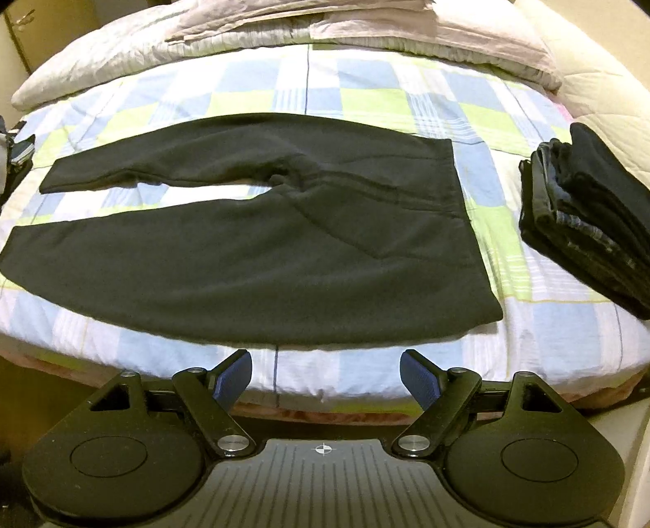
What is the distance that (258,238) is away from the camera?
0.39m

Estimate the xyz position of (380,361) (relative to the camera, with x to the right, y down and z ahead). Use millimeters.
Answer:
(62, 109, 335)

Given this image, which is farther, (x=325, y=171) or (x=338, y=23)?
(x=338, y=23)

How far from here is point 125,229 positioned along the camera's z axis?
0.40 meters

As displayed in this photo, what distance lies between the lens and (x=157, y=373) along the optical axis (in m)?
0.32

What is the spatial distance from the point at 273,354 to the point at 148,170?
1.215ft

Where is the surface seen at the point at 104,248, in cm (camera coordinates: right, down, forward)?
(-33.2, -2.9, 38.6)

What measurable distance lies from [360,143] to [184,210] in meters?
0.30

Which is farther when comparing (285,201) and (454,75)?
(454,75)

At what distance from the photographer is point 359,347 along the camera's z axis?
341 mm

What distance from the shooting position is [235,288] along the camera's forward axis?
0.36 meters

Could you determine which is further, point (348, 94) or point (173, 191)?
point (348, 94)

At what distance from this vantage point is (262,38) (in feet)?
2.31

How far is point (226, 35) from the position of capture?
0.68 metres

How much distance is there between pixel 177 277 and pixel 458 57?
2.921ft

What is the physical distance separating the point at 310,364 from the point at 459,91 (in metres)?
0.70

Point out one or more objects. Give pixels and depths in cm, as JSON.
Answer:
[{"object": "bed", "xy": [365, 99], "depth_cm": 58.5}]

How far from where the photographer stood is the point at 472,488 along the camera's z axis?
0.04 metres
